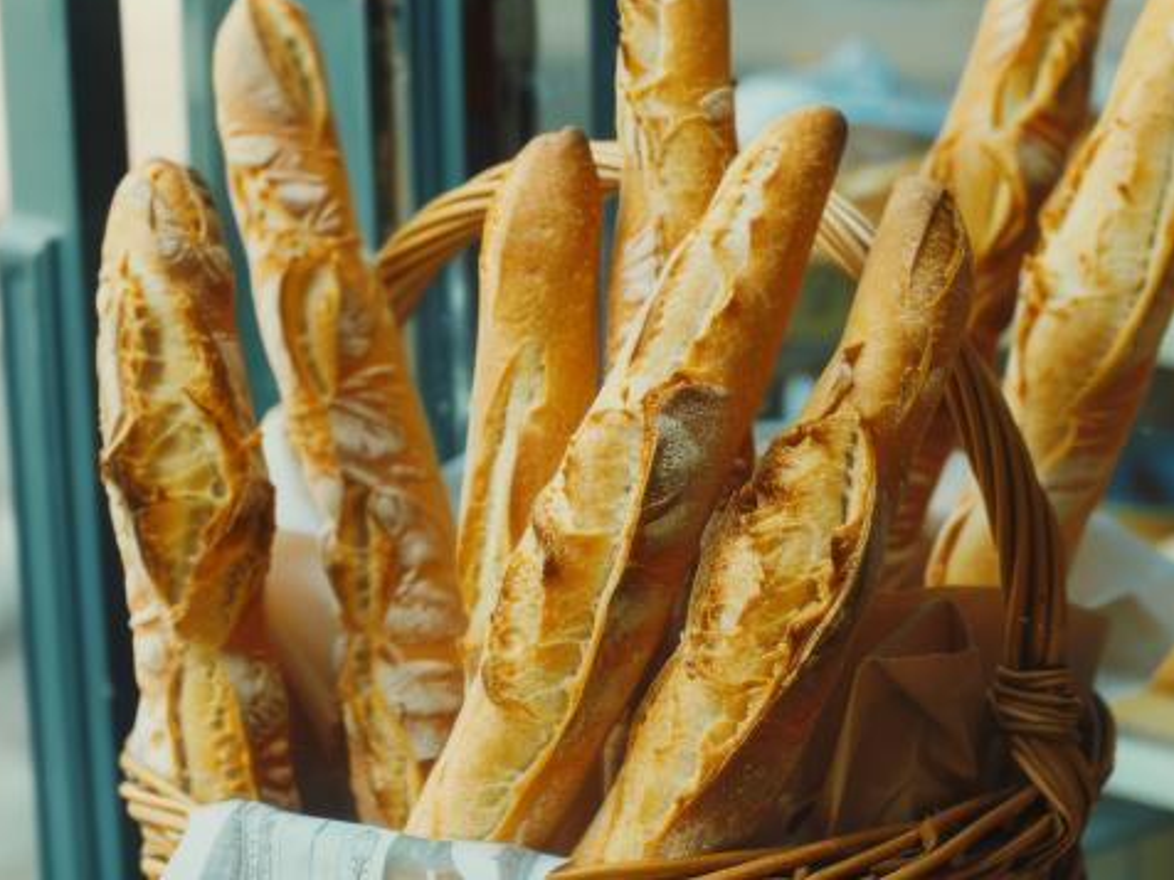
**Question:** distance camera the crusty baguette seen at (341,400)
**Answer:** 147.1 cm

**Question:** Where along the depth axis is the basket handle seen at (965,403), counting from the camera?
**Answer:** 131.2 cm

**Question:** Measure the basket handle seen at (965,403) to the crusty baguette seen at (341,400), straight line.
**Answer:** 33.3 cm

